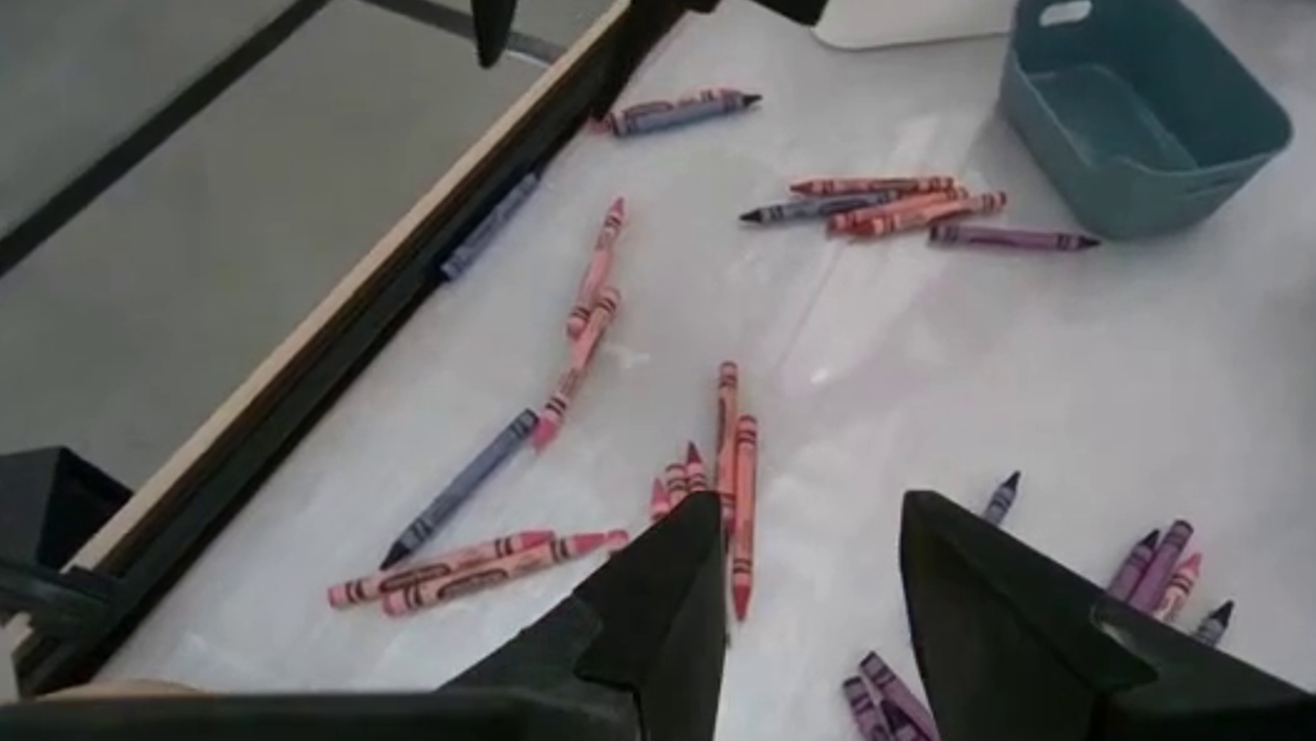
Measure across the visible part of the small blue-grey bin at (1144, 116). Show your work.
Actual size ≈ 12.5 cm
Opposite edges: (1046, 172), (1203, 25)
Size in the image = √((1203 − 1046)² + (172 − 25)²) = 215 px
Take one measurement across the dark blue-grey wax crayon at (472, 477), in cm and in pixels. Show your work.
Actual size ≈ 9.1 cm
Opposite edges: (382, 570), (534, 414)
Size in the image = √((534 − 382)² + (570 − 414)²) = 218 px
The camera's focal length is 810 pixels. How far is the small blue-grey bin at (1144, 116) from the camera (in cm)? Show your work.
Depth = focal length × actual size / size in the image = 810 × 12.5 / 215 = 47.1 cm
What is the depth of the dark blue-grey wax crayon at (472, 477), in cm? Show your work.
Depth = focal length × actual size / size in the image = 810 × 9.1 / 218 = 33.8 cm
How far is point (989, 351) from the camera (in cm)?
40.8
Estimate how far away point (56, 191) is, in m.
1.461
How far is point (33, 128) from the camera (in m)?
1.544
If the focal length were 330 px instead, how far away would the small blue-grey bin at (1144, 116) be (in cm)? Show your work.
Depth = focal length × actual size / size in the image = 330 × 12.5 / 215 = 19.2 cm
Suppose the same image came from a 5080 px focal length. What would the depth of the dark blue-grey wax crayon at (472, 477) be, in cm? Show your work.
Depth = focal length × actual size / size in the image = 5080 × 9.1 / 218 = 212.1 cm
